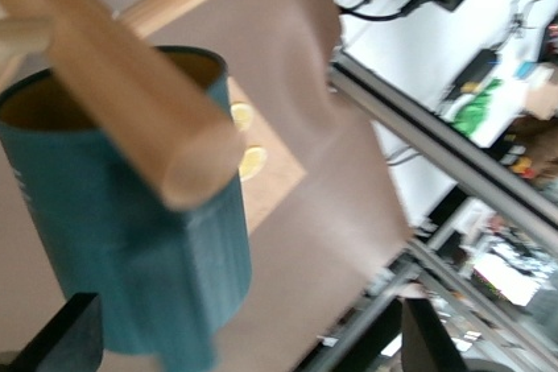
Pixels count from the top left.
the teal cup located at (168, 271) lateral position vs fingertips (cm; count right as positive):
-2.6
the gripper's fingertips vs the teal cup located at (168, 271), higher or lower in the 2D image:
lower
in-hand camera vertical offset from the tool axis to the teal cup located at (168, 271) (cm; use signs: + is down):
-2.0
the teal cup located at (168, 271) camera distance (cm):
15.7
